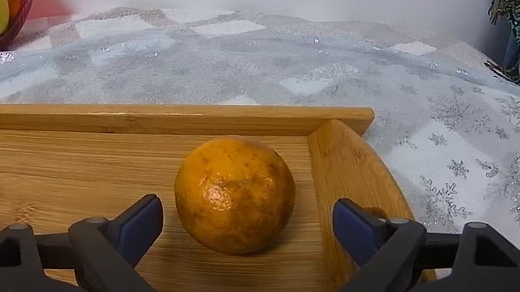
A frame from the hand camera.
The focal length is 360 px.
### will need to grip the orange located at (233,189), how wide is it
Around 2.0 inches

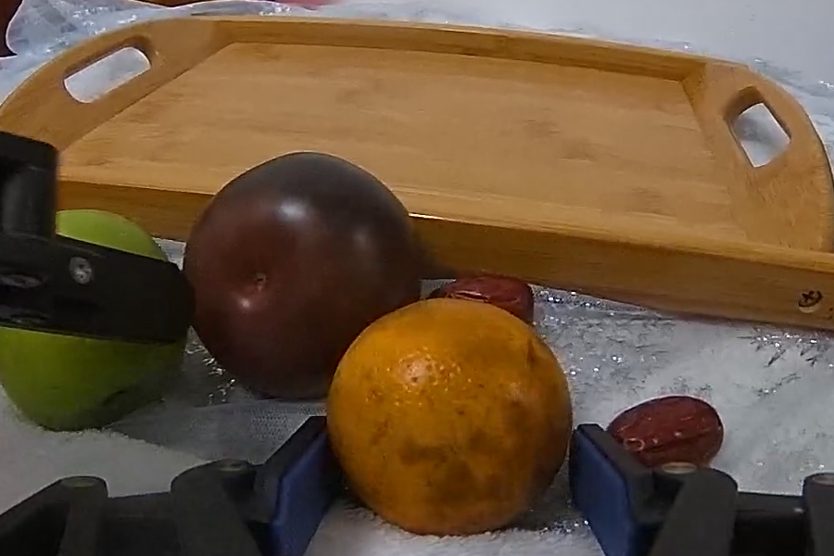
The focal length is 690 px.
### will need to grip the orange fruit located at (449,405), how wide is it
Around 2.0 inches

